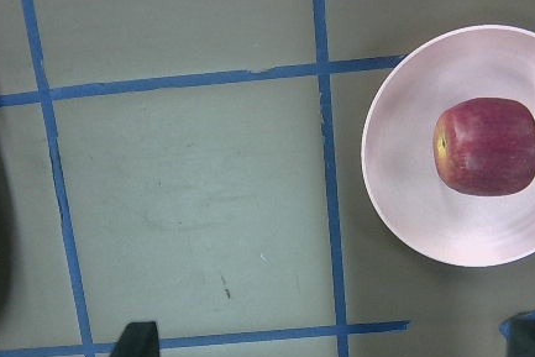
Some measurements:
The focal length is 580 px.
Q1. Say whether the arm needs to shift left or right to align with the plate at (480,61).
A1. right

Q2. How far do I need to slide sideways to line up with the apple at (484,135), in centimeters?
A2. 12.2 cm to the right

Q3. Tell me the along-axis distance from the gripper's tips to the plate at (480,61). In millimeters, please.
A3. 337 mm

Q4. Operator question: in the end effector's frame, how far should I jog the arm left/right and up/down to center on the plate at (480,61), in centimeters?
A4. 13.5 cm to the right; 8.0 cm up

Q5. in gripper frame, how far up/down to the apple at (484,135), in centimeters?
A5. 2.7 cm up

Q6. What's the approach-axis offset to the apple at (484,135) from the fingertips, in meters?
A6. 0.270 m

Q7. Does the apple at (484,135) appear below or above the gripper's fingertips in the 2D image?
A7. above

